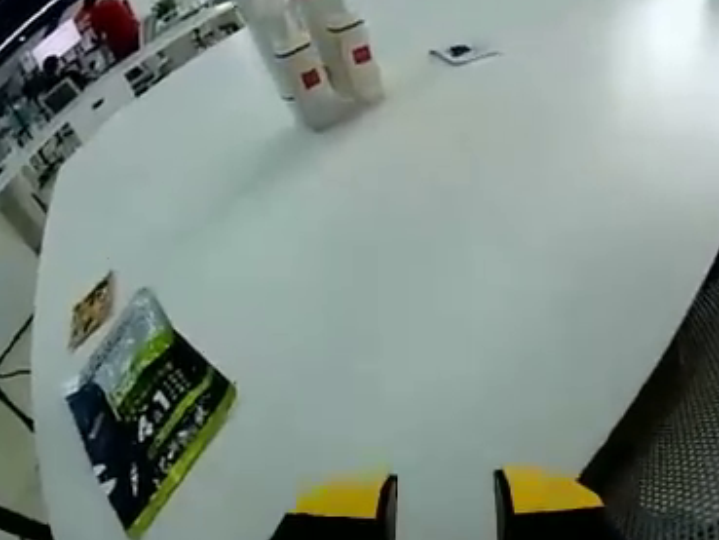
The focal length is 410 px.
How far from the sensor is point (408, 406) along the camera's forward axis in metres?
0.171

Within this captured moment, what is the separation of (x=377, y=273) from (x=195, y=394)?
0.410 ft

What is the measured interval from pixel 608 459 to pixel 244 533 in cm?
16.3

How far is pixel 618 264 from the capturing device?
0.577ft

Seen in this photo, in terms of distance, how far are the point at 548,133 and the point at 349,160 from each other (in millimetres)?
149

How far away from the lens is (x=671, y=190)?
19.1 cm

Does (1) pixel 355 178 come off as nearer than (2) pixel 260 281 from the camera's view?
No

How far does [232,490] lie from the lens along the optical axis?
0.173m

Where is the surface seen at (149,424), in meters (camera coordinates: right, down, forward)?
(-0.132, 0.089, 0.214)

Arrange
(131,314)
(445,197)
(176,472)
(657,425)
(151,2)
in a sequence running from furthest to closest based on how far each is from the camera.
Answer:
(151,2) → (131,314) → (445,197) → (176,472) → (657,425)

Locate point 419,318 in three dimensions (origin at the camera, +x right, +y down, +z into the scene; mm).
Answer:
(29, 24, 198)

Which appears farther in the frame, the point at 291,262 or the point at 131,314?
the point at 131,314

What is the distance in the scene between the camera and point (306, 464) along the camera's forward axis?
0.556 feet

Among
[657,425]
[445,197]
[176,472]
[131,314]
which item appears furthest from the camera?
[131,314]

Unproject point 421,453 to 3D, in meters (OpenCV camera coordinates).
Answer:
(0.023, 0.075, 0.156)

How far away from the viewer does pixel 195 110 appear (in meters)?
0.567

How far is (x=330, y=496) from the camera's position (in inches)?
3.79

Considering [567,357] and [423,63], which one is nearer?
[567,357]

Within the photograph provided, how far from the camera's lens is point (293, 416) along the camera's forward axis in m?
0.188

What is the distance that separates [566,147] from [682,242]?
0.107 metres

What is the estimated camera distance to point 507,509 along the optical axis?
78mm

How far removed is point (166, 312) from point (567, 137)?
12.12 inches

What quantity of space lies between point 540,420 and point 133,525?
0.737ft
